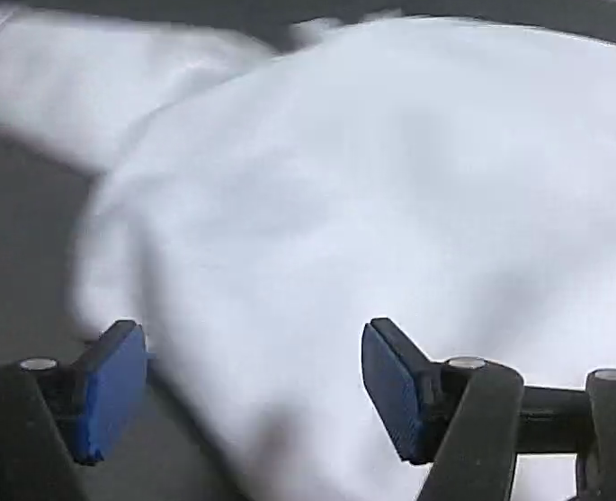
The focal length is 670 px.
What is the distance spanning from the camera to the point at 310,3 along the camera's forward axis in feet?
1.704

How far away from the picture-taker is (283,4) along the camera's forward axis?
0.514 metres

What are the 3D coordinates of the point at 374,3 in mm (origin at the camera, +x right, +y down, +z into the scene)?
(58, -207, 537)

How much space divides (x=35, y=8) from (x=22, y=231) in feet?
0.862

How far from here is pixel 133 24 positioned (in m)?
0.461

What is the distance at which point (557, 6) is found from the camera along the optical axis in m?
0.600

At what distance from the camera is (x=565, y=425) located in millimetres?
92

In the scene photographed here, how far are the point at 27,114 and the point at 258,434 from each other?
23.1 centimetres

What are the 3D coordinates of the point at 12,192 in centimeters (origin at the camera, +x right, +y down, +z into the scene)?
(-14.8, -2.7, 31.3)

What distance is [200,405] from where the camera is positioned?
8.88 inches

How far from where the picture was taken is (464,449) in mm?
75

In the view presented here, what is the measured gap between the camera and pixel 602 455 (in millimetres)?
73

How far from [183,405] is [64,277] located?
3.29 inches

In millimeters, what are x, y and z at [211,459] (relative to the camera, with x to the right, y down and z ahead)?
(-33, 74, 227)

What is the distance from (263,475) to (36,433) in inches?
5.72

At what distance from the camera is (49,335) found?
256mm
